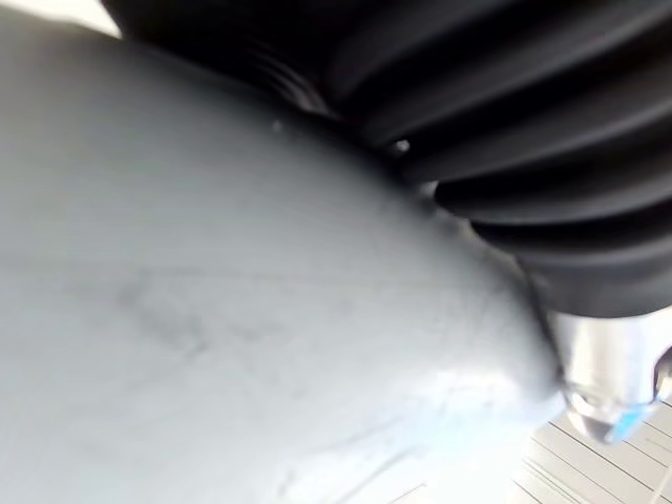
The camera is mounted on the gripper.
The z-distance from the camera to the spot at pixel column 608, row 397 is 9cm.
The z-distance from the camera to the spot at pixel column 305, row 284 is 6cm.
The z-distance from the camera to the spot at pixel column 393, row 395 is 7cm.
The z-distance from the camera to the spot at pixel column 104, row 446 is 5cm.
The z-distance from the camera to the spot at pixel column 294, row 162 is 6cm.
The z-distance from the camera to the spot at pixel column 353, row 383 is 6cm.
